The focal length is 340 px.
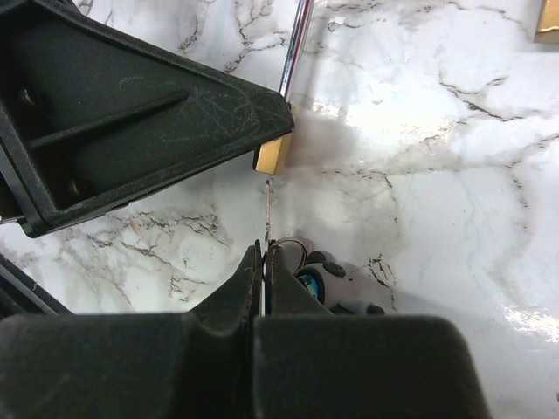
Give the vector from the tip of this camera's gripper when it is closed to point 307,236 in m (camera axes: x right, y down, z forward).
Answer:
(0.018, -0.009, 0.003)

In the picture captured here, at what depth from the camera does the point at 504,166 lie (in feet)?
0.370

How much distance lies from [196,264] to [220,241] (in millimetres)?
22

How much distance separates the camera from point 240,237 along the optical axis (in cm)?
17.2

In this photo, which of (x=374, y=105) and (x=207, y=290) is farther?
(x=207, y=290)

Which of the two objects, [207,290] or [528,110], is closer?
[528,110]

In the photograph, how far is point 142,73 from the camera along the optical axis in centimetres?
11.0

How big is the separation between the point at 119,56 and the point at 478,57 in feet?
0.390

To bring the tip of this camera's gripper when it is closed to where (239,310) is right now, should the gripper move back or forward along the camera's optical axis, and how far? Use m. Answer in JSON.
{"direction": "back", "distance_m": 0.067}

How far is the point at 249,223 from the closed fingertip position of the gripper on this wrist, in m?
0.026

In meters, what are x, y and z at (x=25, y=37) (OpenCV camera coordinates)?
(-0.080, -0.054, 0.106)

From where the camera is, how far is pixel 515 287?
0.113 metres

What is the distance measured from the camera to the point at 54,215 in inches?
3.89

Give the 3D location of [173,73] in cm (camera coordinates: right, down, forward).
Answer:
(-3.5, -4.5, 11.1)

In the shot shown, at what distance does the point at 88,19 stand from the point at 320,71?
0.086 metres

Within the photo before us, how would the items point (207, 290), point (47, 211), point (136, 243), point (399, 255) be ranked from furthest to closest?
point (136, 243) > point (207, 290) > point (399, 255) > point (47, 211)

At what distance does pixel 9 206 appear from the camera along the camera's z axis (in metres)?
0.097

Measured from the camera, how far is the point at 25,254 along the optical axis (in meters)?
0.297

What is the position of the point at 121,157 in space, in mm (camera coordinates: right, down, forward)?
(-53, -18, 112)

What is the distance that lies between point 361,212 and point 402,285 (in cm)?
3.3

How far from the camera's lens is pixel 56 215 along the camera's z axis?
0.099 metres

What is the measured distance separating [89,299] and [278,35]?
22.1cm

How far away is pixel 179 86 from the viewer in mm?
111

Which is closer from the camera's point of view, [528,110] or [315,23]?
[528,110]

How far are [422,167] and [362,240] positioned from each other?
3.7 cm

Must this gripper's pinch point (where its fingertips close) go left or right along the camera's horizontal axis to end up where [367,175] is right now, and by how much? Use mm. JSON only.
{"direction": "right", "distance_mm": 40}

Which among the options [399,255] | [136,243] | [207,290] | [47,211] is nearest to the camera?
[47,211]
